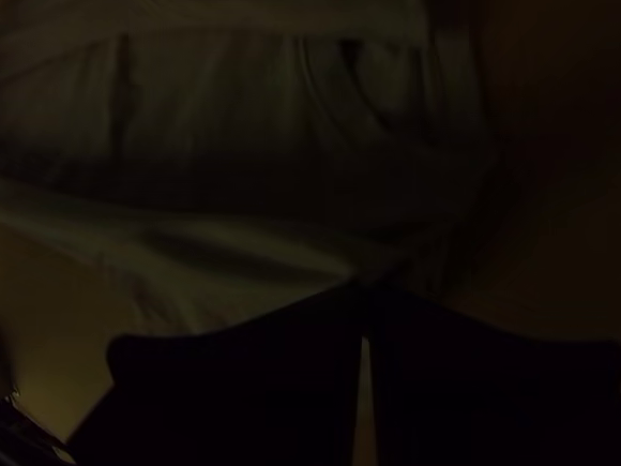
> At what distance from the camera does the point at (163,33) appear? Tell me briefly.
The distance from the camera to the point at (163,33) is 19.3 cm.
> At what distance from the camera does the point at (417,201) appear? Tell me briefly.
The distance from the camera to the point at (417,201) is 13.8 cm.
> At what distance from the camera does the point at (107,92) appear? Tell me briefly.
The distance from the camera to the point at (107,92) is 19.1 cm.
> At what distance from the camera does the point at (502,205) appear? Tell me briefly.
The distance from the camera to the point at (502,205) is 16.5 cm.
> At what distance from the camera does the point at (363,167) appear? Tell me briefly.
The distance from the camera to the point at (363,167) is 14.5 cm.
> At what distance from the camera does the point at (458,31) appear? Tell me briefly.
The distance from the camera to the point at (458,31) is 15.3 cm.
